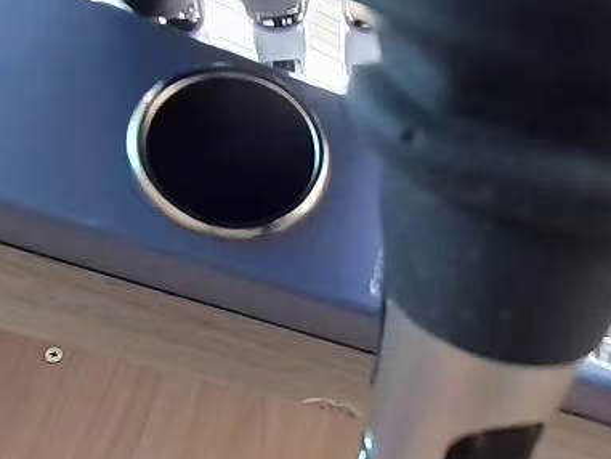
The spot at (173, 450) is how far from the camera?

315 mm

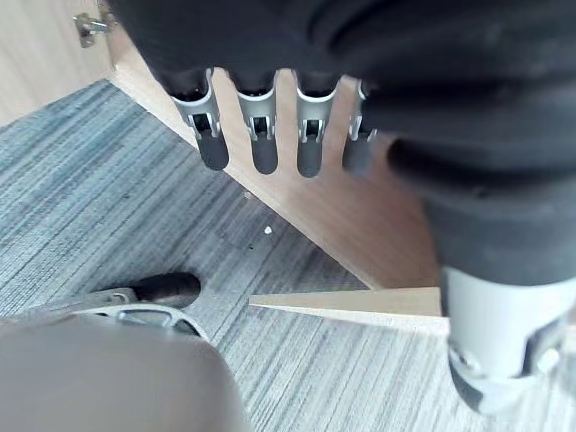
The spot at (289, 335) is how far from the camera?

621 mm

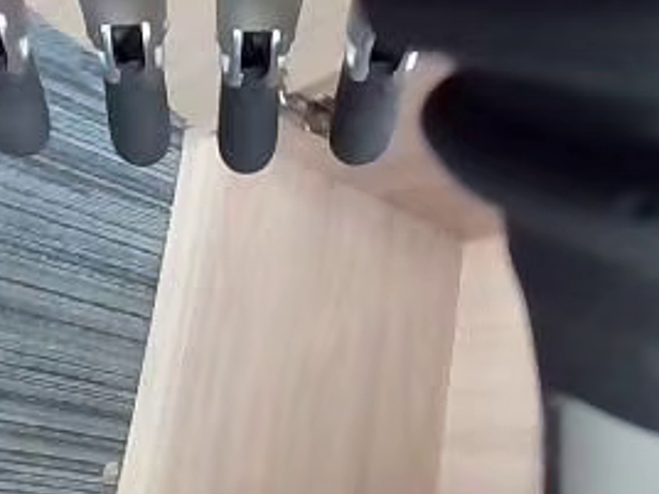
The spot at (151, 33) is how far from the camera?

148 mm

